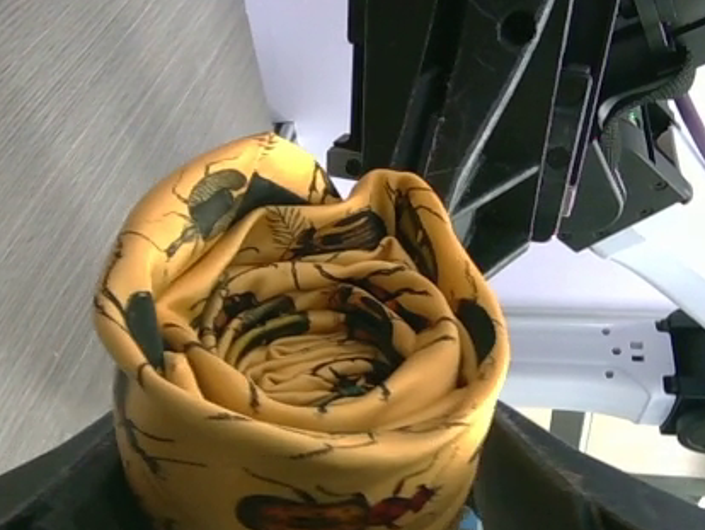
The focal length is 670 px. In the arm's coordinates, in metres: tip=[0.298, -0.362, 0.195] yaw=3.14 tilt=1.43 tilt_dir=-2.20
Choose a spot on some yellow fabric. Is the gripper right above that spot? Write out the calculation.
Yellow fabric: at (305, 341)
Spot straight below the gripper: left of the image
Gap right in the image ~ -0.034 m (measured in the arm's xy plane; from this camera angle, the point appears right of the landing spot)
Gap up in the image ~ 0.013 m
Image right, in the arm's axes = (cos(yaw), sin(yaw)) = (cos(3.14), sin(3.14)) = (-1.000, 0.002)
Image up, in the arm's axes = (-sin(yaw), cos(yaw)) = (-0.002, -1.000)
Move = gap right * image right + gap up * image up = -0.034 * (-1.000, 0.002) + 0.013 * (-0.002, -1.000) = (0.034, -0.013) m
New position = tip + move = (0.298, -0.362) + (0.034, -0.013) = (0.332, -0.375) m
Length of the move = sqrt(0.034**2 + (-0.013)**2) = 0.036 m
Lined up (within 0.02 m)? 0.036 >= 0.02, so no
